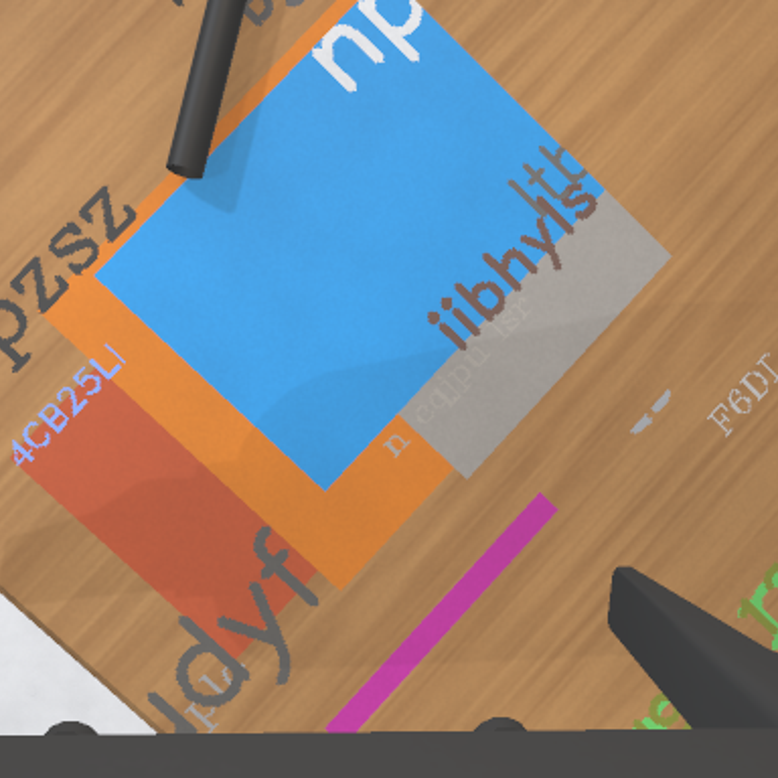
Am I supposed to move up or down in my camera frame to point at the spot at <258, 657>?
Down

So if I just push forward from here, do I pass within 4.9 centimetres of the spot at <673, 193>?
No

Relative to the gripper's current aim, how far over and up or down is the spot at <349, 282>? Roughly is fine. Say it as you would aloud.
Right by one centimetre, up by five centimetres

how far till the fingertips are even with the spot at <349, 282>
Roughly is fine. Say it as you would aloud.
Two centimetres

